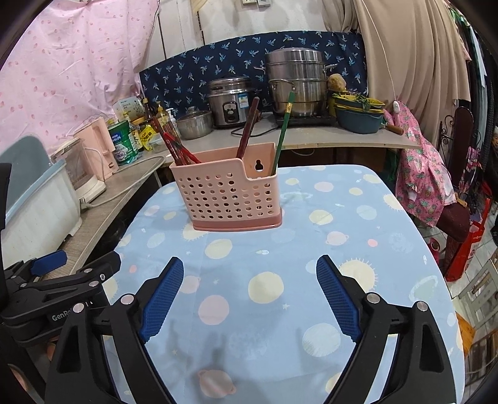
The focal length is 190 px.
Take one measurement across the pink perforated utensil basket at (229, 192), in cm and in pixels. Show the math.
Physical size ≈ 16.0 cm
Edge pixels: (221, 149), (230, 231)
Size in the image = √((230 − 221)² + (231 − 149)²) = 82 px
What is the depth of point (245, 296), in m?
0.260
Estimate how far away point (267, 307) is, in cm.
24.1
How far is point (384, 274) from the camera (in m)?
0.234
